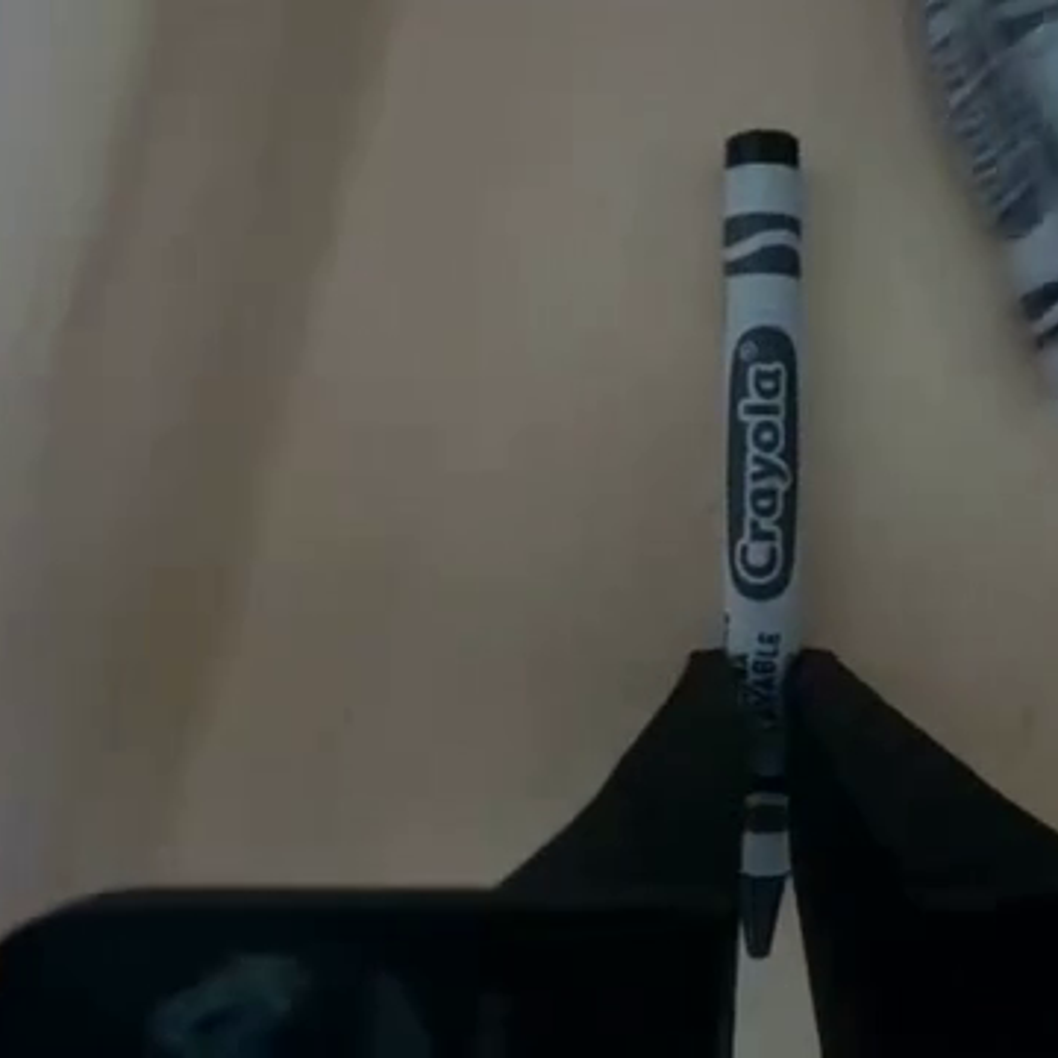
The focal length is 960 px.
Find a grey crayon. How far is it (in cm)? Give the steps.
Position in the image: (759, 442)
Opposite edges: (762, 130), (762, 956)
Size in the image = 956 - 130 = 826 px
Physical size ≈ 9.2 cm
Distance = focal length × physical size / size in the image = 960 × 9.2 / 826 = 10.7 cm
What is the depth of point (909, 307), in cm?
10.7
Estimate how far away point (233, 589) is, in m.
0.111
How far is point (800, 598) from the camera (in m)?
0.105
